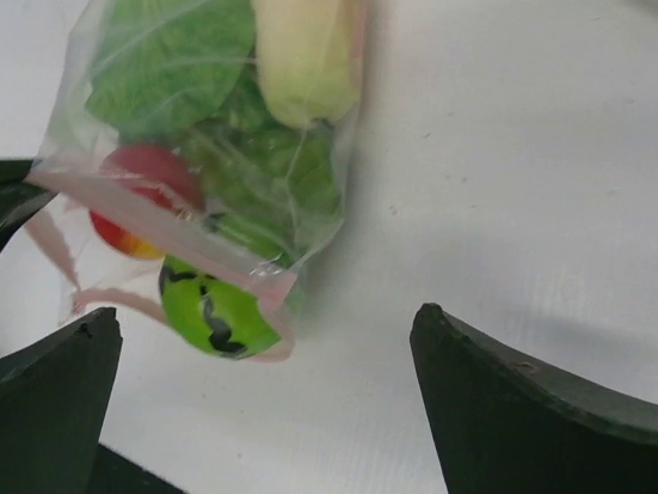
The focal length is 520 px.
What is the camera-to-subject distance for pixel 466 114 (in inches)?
11.35

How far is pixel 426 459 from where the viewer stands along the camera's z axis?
0.898ft

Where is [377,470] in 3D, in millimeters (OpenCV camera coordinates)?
(26, 122, 285)

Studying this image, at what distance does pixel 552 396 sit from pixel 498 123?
21.9cm

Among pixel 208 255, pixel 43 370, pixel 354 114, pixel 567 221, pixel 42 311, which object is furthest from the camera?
pixel 42 311

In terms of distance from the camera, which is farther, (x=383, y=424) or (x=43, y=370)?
(x=383, y=424)

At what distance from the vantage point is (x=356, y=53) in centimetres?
28.6

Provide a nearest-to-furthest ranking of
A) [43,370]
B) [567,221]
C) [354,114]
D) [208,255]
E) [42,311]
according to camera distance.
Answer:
[43,370], [208,255], [567,221], [354,114], [42,311]

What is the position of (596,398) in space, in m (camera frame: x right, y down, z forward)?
(0.042, 0.024, 0.085)

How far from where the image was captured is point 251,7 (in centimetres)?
27.9

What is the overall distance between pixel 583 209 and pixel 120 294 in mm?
335

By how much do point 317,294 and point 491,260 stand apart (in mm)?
103

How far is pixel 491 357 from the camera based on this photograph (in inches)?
4.15

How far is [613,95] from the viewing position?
25.7 cm

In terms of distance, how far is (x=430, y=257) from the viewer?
287 millimetres

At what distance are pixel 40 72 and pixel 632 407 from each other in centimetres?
60.0

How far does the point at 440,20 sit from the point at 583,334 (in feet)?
0.607

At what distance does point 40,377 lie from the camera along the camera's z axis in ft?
0.295

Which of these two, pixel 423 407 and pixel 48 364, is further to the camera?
pixel 423 407

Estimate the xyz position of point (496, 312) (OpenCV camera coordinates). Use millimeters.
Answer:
(83, 33, 268)

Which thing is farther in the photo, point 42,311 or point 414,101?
point 42,311

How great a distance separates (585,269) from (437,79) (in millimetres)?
128

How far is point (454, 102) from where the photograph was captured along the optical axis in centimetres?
29.3
